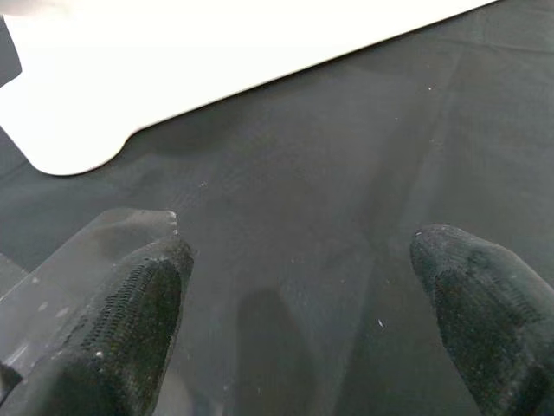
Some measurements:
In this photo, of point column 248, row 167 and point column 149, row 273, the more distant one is point column 248, row 167.
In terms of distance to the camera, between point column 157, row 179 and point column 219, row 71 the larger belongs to point column 219, row 71.
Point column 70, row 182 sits 20.2 cm from the camera.
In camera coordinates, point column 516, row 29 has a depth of 31.8 cm.
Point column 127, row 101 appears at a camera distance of 22.2 cm.
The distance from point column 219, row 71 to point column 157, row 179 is 9.5 cm.
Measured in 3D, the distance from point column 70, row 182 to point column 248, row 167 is 10.3 cm.
